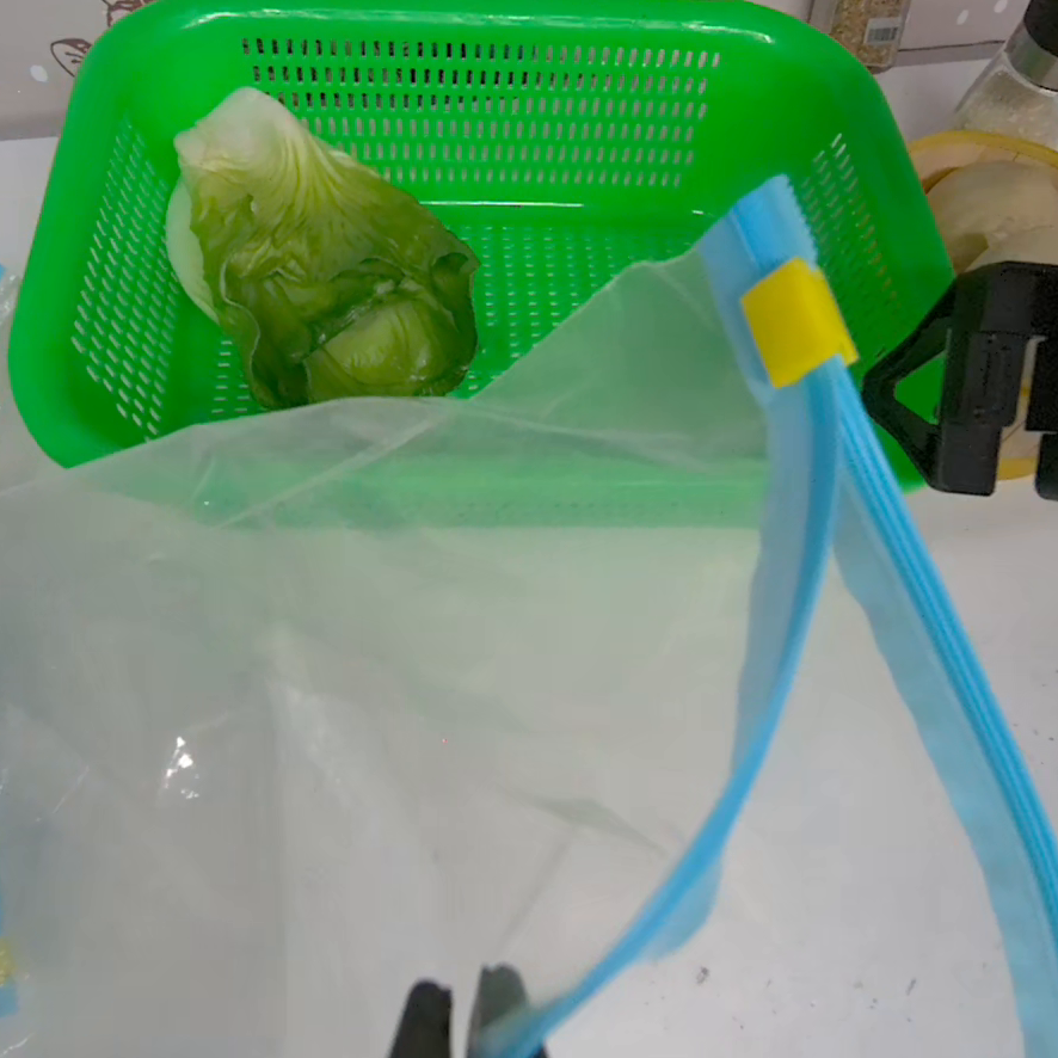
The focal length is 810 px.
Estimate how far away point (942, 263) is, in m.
0.338
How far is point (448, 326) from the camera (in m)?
0.363
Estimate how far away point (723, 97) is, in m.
0.424
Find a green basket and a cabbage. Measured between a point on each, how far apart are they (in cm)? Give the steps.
Green basket: at (580, 123), depth: about 43.3 cm
Cabbage: at (318, 262), depth: about 31.7 cm
Gap in the image plane: about 16.4 cm
Depth gap = 43.3 - 31.7 = 11.6 cm
Total distance = sqrt(gap in the image plane^2 + depth gap^2) = sqrt(16.4^2 + 11.6^2) = 20.1 cm
